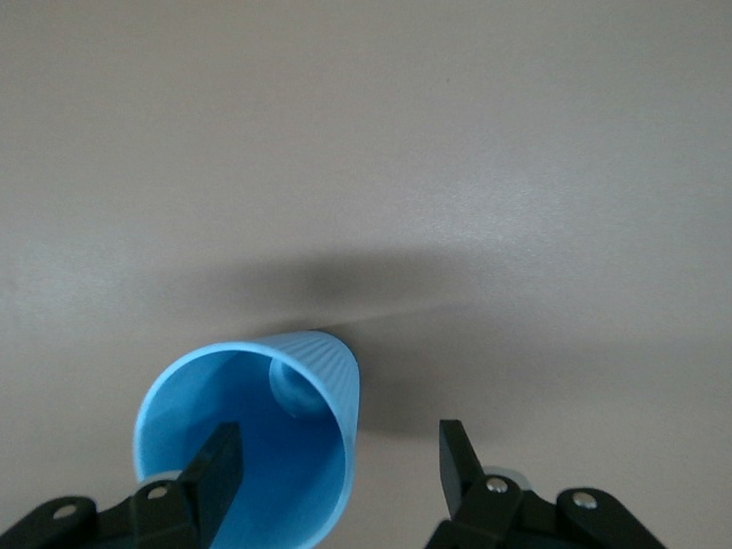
Guess how far point (x=456, y=216) is from the lens. (in m)
0.251 metres
Estimate how far point (x=493, y=436) lies from point (x=456, y=216) in the physical scene. (in m)
0.128 metres
camera to point (x=200, y=444) distance pls
(in m)
0.193 metres
Which is the more distant of point (x=188, y=411) and point (x=44, y=217)?
point (x=44, y=217)
depth from camera for point (x=496, y=301)
(in m)
0.250 metres
